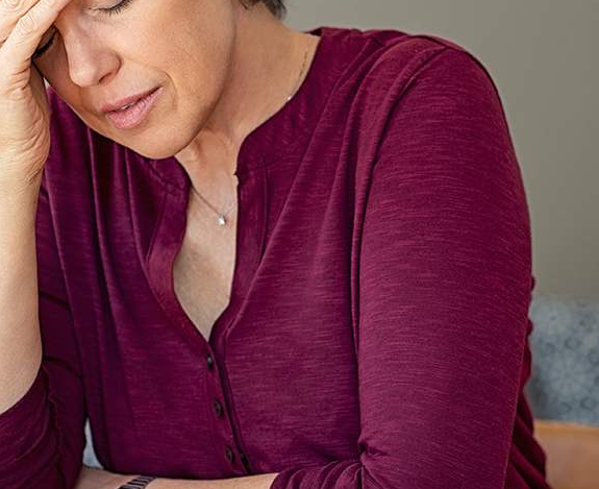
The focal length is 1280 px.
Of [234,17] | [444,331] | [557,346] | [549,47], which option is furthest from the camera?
[549,47]

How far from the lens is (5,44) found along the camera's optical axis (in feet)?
3.57

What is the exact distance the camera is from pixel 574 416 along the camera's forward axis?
310 centimetres

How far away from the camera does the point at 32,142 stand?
1.14m

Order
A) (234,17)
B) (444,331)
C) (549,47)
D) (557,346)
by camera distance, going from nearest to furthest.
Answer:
(444,331) < (234,17) < (557,346) < (549,47)

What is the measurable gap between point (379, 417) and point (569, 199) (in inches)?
122

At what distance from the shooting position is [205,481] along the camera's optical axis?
111cm

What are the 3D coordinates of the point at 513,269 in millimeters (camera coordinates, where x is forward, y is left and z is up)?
(1062, -177, -21)

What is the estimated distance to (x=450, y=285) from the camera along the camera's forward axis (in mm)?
1027

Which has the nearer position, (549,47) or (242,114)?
(242,114)

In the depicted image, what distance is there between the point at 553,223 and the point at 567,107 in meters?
0.37

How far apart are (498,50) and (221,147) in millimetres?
2677

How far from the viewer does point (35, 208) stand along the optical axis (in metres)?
1.19

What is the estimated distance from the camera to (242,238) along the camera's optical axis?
3.98 feet

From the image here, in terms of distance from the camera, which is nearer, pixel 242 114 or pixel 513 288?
pixel 513 288

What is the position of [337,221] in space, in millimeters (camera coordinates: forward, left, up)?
(1154, -34, 21)

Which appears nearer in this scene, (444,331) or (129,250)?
(444,331)

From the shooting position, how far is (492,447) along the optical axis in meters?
1.01

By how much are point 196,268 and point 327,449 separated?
227mm

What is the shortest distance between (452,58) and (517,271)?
223 mm

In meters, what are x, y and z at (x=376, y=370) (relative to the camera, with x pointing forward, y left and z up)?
(1.03, -0.06, -0.10)

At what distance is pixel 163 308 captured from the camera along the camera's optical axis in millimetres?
1223

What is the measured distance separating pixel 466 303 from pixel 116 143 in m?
0.46
